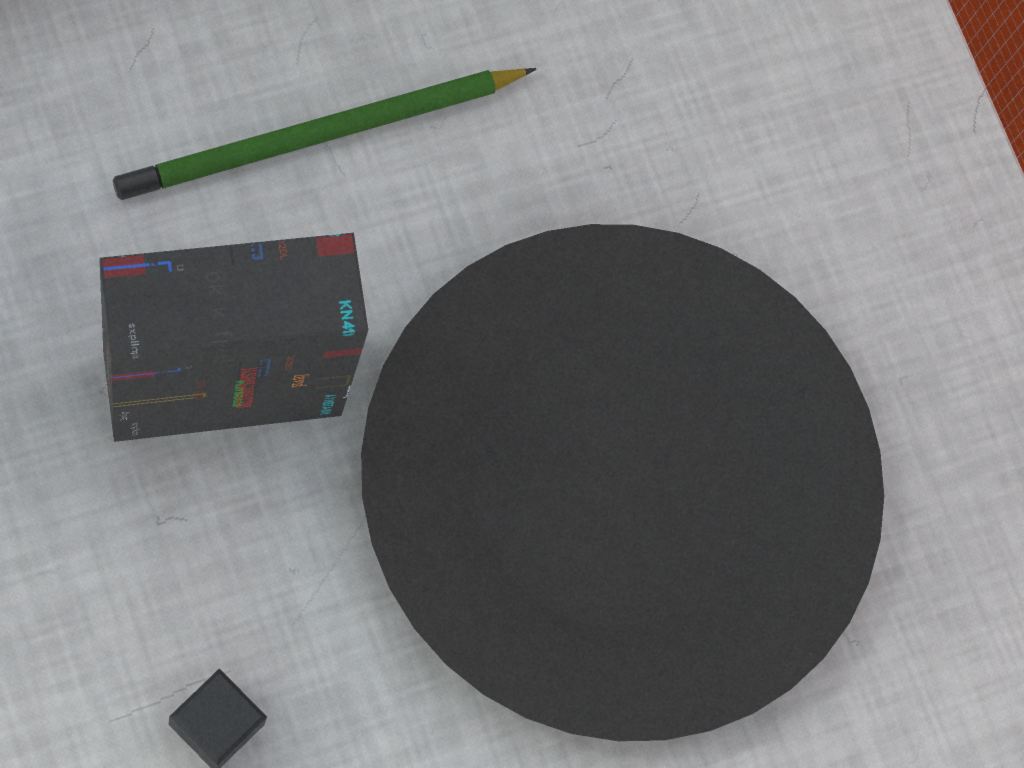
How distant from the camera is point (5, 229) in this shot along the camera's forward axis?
75.5cm

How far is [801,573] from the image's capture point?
0.752 metres

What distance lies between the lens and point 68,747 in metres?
0.713

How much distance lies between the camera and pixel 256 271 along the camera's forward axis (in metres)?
0.666

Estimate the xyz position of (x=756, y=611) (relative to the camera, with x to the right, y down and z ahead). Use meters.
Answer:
(0.078, 0.073, 0.748)

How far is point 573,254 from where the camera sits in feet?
2.521

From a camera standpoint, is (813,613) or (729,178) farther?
(729,178)

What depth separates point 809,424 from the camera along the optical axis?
0.767 metres

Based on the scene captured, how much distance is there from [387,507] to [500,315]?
0.075 m

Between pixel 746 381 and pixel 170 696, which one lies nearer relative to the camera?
pixel 170 696

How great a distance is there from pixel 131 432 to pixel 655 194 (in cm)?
19.5

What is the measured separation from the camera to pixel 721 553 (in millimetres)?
757

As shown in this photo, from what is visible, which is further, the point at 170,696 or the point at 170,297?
the point at 170,696

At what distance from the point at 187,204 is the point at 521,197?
111 mm

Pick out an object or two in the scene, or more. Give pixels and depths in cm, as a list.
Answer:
- plate [622,482]: 75.9 cm
- box [231,335]: 66.0 cm

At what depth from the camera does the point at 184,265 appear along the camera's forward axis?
2.177 ft

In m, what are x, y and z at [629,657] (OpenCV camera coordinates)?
(0.037, 0.086, 0.738)

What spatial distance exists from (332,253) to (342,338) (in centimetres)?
2.4
